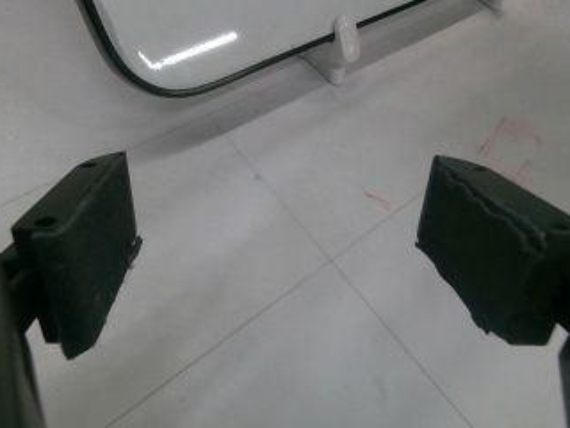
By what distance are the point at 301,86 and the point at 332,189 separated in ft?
0.220

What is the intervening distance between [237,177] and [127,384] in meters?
0.094

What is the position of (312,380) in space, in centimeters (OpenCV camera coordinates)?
(1.0, 5.9, 13.7)

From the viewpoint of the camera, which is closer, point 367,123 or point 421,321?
point 421,321

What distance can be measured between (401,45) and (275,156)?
131 mm

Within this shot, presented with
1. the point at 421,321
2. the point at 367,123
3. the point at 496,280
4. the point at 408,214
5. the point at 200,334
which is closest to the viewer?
the point at 496,280

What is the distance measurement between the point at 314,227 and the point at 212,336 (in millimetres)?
64

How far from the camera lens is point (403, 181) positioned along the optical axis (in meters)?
0.195

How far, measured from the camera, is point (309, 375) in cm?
13.8

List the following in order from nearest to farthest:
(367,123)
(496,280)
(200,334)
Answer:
1. (496,280)
2. (200,334)
3. (367,123)

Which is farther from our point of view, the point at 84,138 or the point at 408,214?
the point at 408,214

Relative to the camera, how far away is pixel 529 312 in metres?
0.079

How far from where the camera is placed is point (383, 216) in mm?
182

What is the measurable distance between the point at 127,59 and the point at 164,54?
0.59 inches

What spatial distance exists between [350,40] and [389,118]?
4.7cm

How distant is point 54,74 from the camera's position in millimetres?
178

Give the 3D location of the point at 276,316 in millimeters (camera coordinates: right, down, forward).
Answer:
(-3, 39, 146)

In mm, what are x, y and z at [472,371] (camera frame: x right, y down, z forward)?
(72, 61, 155)

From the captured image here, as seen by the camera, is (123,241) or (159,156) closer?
(123,241)

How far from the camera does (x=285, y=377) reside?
136mm

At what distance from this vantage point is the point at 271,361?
0.137 meters

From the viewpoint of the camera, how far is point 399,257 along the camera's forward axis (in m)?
0.173

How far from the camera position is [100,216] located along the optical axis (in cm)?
8.1
